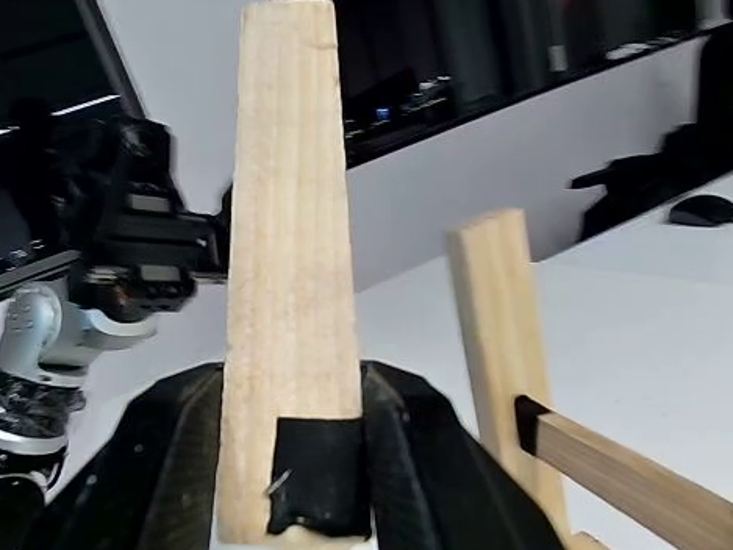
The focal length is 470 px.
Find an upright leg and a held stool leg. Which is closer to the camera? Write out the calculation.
Upright leg: at (499, 319), depth ≈ 23.6 cm
Held stool leg: at (288, 178), depth ≈ 11.6 cm
Depths: 11.6 < 23.6
Closer to the camera: held stool leg
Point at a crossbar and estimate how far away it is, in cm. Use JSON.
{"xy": [633, 485], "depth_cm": 19.0}
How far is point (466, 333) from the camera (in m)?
0.248
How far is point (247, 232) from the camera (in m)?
0.112
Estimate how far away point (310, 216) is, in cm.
11.2
